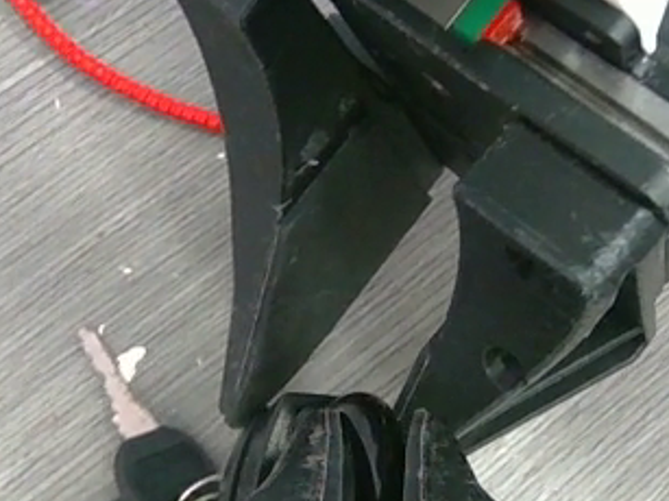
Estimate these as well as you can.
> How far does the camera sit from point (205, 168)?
260 mm.
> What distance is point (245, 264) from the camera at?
167 mm.
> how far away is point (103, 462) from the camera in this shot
237 mm.
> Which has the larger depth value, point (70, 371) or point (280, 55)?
Point (70, 371).
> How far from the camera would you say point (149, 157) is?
260 mm.
